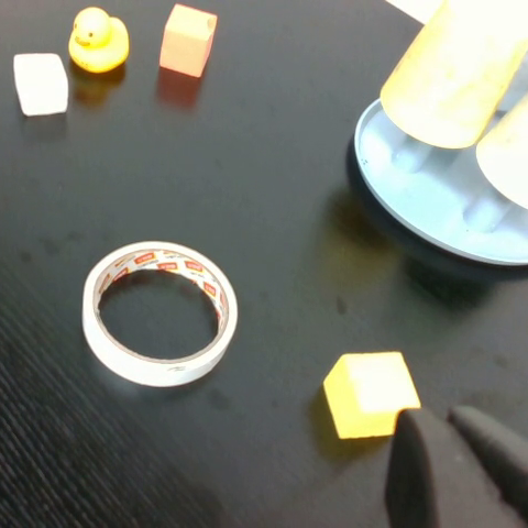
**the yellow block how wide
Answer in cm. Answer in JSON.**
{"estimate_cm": 4.7}

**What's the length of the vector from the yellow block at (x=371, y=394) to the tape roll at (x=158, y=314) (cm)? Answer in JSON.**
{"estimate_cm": 12.4}

